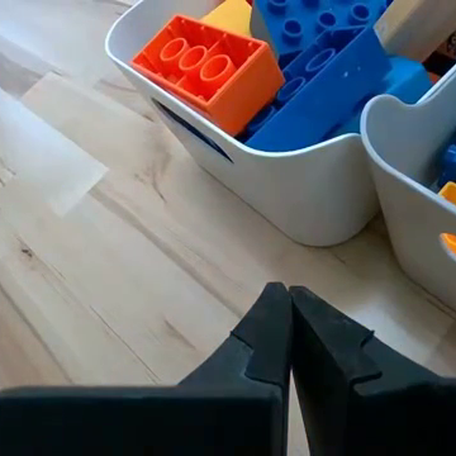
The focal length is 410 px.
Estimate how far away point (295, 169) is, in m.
0.138
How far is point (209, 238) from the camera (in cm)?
22.1
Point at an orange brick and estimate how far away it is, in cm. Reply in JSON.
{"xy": [209, 63], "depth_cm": 15.4}
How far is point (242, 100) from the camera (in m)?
0.152
